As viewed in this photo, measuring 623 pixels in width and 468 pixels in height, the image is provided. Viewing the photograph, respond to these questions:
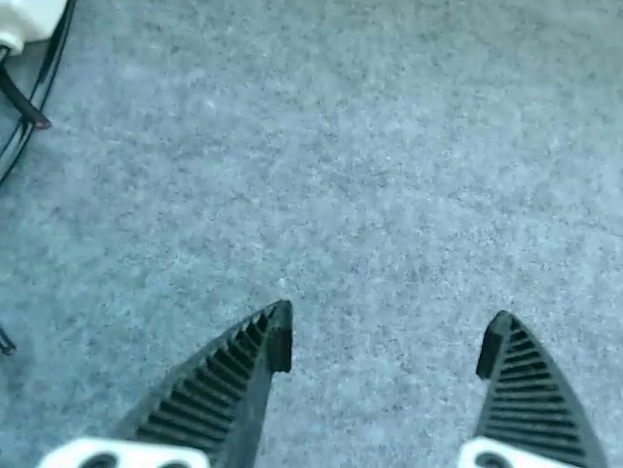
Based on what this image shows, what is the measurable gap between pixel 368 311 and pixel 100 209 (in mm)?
106

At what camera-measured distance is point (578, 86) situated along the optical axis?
0.249 m

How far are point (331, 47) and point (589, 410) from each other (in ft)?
0.645

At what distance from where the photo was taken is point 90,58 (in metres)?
0.184

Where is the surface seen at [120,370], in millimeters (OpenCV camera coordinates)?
(-65, 44, 142)

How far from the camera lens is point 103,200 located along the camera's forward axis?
16.2 cm

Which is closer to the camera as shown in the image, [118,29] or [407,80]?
[118,29]

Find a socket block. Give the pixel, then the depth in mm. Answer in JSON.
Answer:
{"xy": [24, 19], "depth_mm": 162}

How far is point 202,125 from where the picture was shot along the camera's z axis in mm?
184

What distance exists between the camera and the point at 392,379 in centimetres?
16.2

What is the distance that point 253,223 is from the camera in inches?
6.77

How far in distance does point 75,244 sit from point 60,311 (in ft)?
0.078

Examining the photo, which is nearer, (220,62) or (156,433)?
(156,433)

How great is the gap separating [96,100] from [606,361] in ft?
0.776

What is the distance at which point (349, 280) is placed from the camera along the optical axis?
17.2 centimetres

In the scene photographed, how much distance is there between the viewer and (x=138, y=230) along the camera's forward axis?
0.161 m

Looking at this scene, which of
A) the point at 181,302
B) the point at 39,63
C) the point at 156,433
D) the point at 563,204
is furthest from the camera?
the point at 563,204

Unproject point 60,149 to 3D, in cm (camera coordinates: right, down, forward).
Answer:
(-9.8, -3.2, 16.6)
